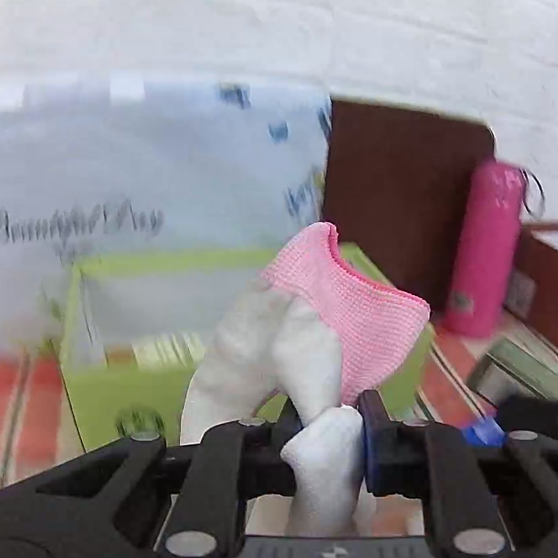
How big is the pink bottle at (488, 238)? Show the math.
Real span ≈ 19.9 cm
Opposite edges: (468, 336), (505, 163)
Span in the image = √((505 - 468)² + (336 - 163)²) = 177 px
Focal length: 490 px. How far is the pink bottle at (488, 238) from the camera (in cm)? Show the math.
Distance from the camera = focal length × real span / span in the image = 490 × 19.9 / 177 = 55.1 cm
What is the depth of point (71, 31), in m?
0.34
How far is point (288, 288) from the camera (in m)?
0.17
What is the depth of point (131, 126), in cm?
37.8
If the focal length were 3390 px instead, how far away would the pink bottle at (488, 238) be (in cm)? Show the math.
Distance from the camera = focal length × real span / span in the image = 3390 × 19.9 / 177 = 381.1 cm
